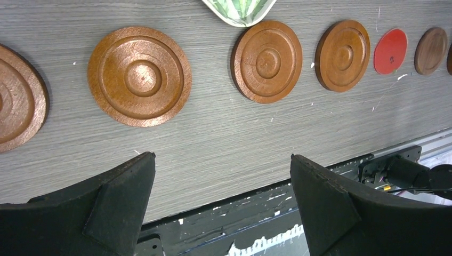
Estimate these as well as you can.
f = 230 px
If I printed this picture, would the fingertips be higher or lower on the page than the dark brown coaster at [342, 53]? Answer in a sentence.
In the picture, the fingertips appear lower than the dark brown coaster at [342, 53].
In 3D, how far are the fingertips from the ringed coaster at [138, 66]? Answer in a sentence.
It measures 16.2 cm.
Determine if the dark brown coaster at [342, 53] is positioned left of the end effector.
No.
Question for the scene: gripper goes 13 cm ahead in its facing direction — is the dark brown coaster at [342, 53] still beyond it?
Yes.
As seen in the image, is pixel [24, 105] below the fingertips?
No.
